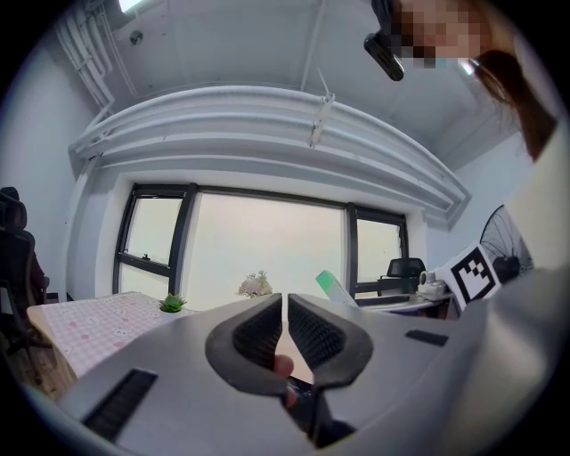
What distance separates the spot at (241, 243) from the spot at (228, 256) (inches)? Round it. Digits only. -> 7
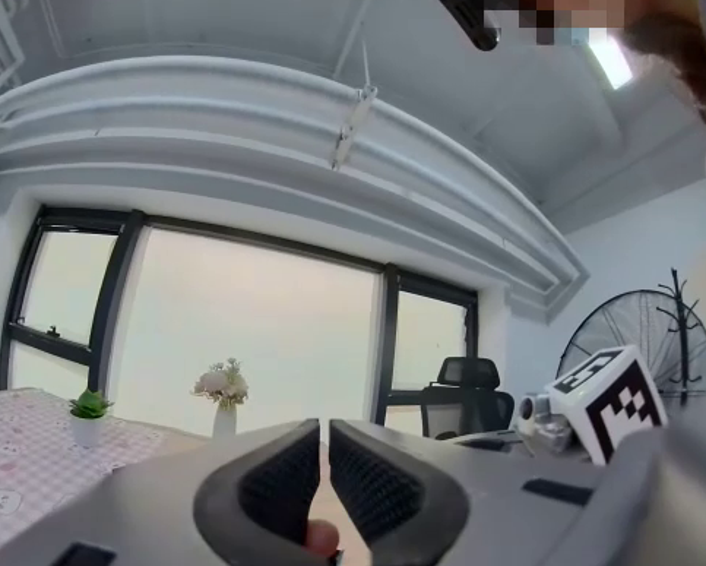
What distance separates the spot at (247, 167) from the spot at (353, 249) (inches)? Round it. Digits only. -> 31
